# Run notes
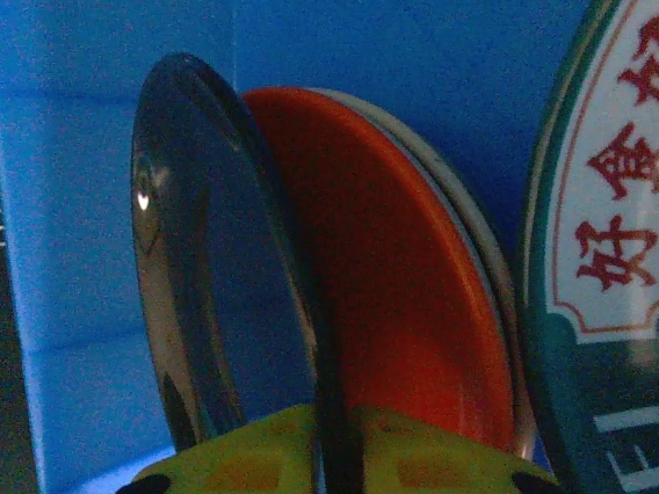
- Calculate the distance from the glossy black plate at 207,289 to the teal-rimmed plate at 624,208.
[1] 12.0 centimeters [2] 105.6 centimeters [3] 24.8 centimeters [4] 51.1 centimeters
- [1] 12.0 centimeters
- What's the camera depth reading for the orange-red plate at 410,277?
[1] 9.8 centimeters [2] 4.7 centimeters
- [1] 9.8 centimeters
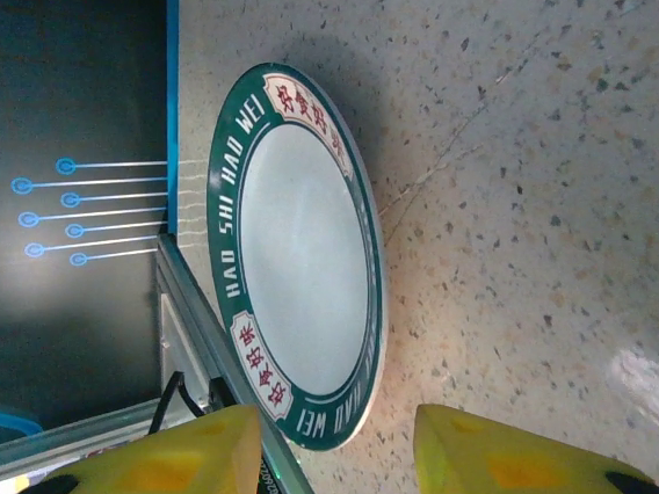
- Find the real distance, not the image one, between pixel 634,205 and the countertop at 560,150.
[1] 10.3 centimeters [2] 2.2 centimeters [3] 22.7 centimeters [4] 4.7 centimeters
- [2] 2.2 centimeters
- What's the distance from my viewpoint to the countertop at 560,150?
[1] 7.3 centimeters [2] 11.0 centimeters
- [2] 11.0 centimeters
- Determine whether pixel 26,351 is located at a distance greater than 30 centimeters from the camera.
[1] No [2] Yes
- [2] Yes
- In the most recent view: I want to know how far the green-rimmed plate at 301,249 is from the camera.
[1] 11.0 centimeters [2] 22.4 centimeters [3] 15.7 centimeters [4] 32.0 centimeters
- [2] 22.4 centimeters
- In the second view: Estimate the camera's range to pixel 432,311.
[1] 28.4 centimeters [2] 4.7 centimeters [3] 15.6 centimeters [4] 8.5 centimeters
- [3] 15.6 centimeters
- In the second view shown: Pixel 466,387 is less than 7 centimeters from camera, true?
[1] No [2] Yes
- [1] No
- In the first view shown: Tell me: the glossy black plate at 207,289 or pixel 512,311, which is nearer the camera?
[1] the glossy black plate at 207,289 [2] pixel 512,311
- [2] pixel 512,311
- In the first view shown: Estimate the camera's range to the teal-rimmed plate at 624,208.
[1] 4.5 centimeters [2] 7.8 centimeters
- [2] 7.8 centimeters
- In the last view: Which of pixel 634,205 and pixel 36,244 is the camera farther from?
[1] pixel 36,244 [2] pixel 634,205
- [1] pixel 36,244
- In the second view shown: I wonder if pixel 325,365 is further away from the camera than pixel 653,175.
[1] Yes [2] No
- [1] Yes
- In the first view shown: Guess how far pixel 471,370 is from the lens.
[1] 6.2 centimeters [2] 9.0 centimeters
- [2] 9.0 centimeters
